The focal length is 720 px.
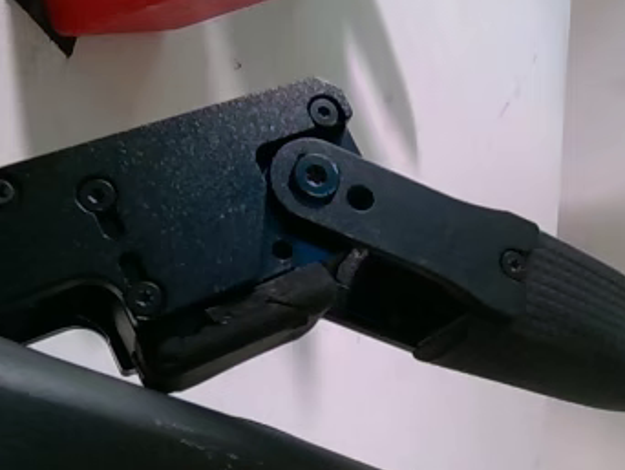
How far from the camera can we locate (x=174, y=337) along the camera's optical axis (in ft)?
0.28

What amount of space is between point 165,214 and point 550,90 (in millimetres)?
686

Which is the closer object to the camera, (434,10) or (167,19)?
(167,19)

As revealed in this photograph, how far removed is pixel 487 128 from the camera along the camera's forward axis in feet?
1.70

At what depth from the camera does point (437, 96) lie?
1.440 feet

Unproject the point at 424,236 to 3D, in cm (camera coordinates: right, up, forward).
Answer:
(1.4, 0.0, 9.1)

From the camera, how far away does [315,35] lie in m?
0.32

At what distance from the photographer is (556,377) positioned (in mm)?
95

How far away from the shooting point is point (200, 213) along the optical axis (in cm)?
8.7

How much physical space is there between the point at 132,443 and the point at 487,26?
1.726 feet

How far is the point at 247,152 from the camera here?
9.1 cm

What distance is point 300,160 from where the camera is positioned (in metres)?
0.09

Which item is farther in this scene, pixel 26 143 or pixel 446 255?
pixel 26 143

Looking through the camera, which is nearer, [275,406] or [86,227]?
[86,227]

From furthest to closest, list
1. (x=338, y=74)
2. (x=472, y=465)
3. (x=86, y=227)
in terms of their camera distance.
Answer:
(x=472, y=465) → (x=338, y=74) → (x=86, y=227)

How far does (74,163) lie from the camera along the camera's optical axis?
0.08 metres

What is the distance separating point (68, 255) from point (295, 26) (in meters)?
0.24

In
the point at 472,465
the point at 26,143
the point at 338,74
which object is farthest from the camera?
the point at 472,465

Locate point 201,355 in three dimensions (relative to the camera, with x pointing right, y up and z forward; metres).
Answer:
(-0.013, -0.014, 0.083)

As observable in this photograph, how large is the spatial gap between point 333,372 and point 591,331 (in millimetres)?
212

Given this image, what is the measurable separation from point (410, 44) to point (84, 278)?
0.36 meters

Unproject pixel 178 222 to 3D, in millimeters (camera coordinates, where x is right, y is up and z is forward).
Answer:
(-15, 1, 85)

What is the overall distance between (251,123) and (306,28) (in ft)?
0.77
